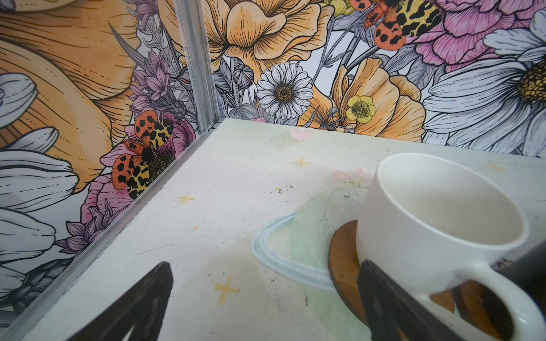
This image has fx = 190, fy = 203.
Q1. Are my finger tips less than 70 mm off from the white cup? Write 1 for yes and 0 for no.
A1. 0

